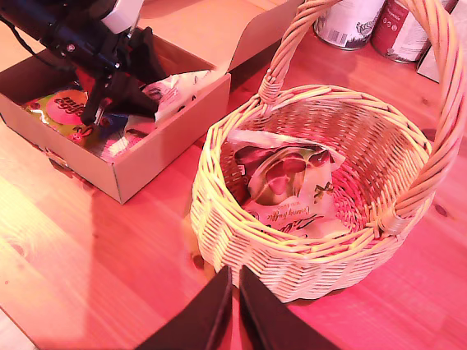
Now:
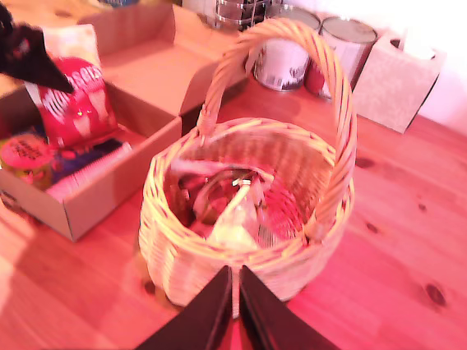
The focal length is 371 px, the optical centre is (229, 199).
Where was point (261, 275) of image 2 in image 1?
[322, 267]
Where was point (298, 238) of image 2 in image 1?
[368, 229]
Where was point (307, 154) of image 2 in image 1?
[381, 129]
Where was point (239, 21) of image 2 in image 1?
out of view
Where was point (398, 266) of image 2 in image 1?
out of view
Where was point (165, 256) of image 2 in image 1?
[219, 236]
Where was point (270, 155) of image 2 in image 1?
[336, 127]
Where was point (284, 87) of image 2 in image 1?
[348, 45]
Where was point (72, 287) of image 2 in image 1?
[121, 255]
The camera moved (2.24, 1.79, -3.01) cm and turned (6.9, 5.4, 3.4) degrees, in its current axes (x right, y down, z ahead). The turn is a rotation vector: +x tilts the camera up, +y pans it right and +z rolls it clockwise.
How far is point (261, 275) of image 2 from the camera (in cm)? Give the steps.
Same point in image 1: (322, 267)
Lens distortion: small
With the camera's turn undone = (322, 267) rotated by (-6.9, -5.4, -3.4) degrees = (293, 308)
Disparity in y = 308 - 275 = 33 px
Pixels from centre = 308 - 199 = 109 px
Depth = (focal length * move down - pixels from centre * move ahead) / disparity = (371 * 1.79 - 109 * (-3.01)) / 33 = (664.09 - (-328.09)) / 33 = 992.18 / 33 = 30.1 cm
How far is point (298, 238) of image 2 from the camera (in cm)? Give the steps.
Same point in image 1: (368, 229)
Lens distortion: small
With the camera's turn undone = (368, 229) rotated by (-6.9, -5.4, -3.4) degrees = (334, 266)
Disparity in x = 334 - 298 = 36 px
Pixels from centre = 334 - 229 = 105 px
Depth = (focal length * move right - pixels from centre * move ahead) / disparity = (371 * 2.24 - 105 * (-3.01)) / 36 = (831.04 - (-316.05)) / 36 = 1147.09 / 36 = 31.9 cm
